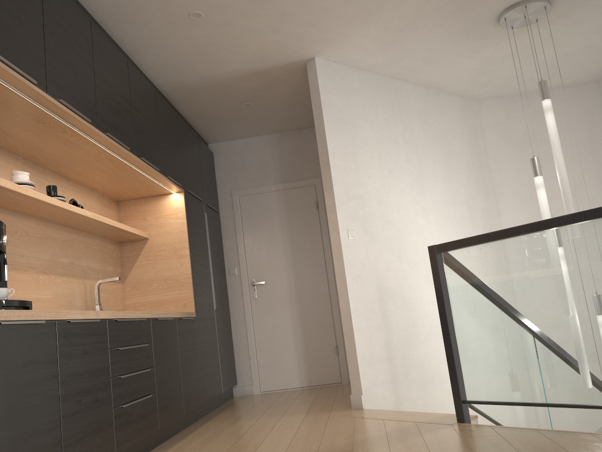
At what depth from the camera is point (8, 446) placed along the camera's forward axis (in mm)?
2012

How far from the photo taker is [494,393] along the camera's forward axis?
2.92m

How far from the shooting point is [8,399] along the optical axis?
2045 mm

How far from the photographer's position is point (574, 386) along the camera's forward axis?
8.54 ft

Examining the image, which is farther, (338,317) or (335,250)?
(338,317)

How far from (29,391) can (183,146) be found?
3008 mm

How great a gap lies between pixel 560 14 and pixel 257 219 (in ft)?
10.9

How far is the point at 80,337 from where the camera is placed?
8.64 feet

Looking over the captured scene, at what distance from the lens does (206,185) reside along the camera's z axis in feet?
18.0

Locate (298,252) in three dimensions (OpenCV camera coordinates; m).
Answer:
(-0.03, 0.28, 5.73)

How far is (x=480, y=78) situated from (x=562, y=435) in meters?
3.60

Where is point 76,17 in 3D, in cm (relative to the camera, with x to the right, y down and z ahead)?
(-127, -118, 309)

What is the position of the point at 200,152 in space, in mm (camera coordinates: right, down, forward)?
(-1000, -732, 5447)

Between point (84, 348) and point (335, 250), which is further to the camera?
point (335, 250)

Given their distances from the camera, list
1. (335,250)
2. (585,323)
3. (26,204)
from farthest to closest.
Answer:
(335,250) > (26,204) > (585,323)

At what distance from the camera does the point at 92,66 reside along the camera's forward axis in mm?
3208

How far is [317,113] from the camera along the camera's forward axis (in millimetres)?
4314

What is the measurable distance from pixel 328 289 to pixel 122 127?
9.37 ft

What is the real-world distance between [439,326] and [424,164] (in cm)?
143

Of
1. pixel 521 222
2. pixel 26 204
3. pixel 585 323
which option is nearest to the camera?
pixel 585 323

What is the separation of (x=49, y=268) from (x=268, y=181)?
2789 millimetres

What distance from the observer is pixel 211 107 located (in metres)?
5.05

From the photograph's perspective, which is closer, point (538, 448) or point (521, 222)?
point (538, 448)
